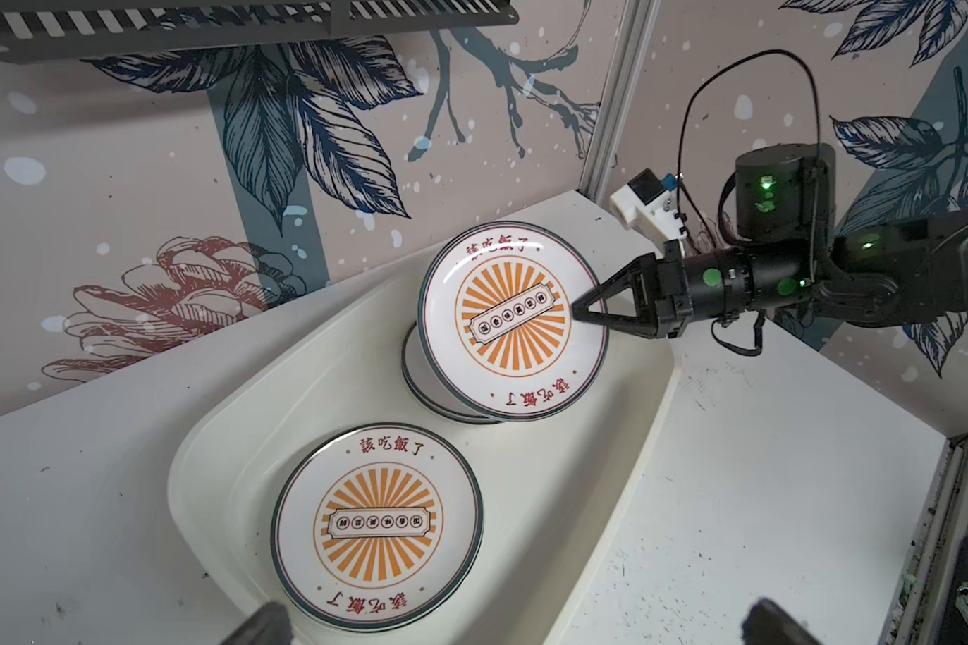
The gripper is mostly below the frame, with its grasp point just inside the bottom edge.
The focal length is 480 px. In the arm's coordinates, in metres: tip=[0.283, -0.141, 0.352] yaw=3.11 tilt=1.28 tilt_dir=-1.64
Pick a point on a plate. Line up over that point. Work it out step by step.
Plate: pixel (374, 534)
Going straight down, the gripper lands: below the image
Error right in the image ~ -0.078 m
Error up in the image ~ 0.169 m
Image right, in the arm's axes = (cos(yaw), sin(yaw)) = (cos(3.11), sin(3.11)) = (-1.000, 0.032)
Image up, in the arm's axes = (-sin(yaw), cos(yaw)) = (-0.032, -1.000)
Move = error right * image right + error up * image up = -0.078 * (-1.000, 0.032) + 0.169 * (-0.032, -1.000) = (0.073, -0.171) m
New position = tip + move = (0.283, -0.141) + (0.073, -0.171) = (0.356, -0.312) m
Length of the move = sqrt(0.073**2 + (-0.171)**2) = 0.186 m
Lined up before moving (within 0.02 m)? 0.186 >= 0.02, so no
